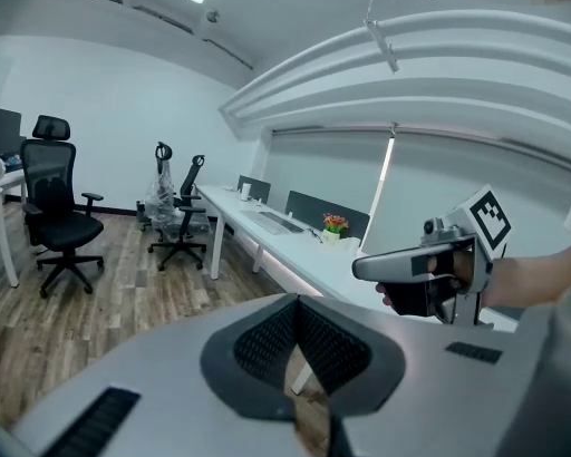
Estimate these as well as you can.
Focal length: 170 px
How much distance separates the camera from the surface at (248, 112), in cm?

236.9 cm from the camera.

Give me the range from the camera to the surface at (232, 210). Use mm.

I'd say 1318 mm.

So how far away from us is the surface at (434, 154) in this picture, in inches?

Roughly 35.2 in.

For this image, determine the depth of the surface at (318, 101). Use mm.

That's 1468 mm.

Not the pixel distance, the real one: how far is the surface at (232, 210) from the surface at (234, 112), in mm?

~2233 mm

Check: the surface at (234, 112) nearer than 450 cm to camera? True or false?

true

